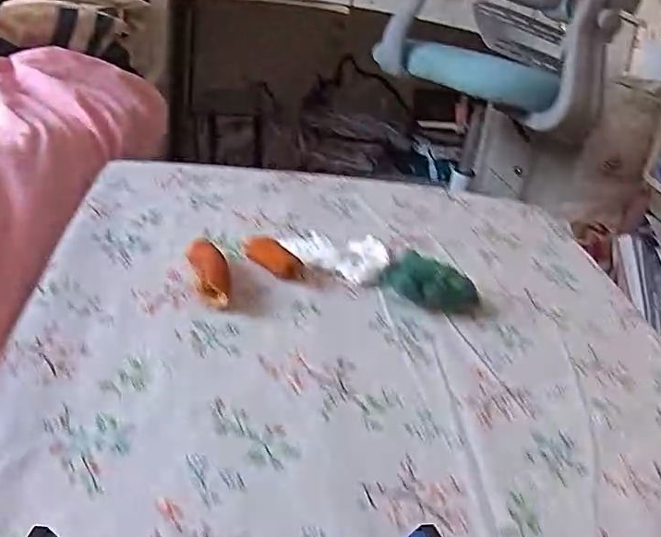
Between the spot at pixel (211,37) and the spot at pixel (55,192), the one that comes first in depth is the spot at pixel (55,192).
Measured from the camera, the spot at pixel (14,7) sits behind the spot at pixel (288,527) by 51.0 cm.
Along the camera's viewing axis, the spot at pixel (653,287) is 104.5 cm out.
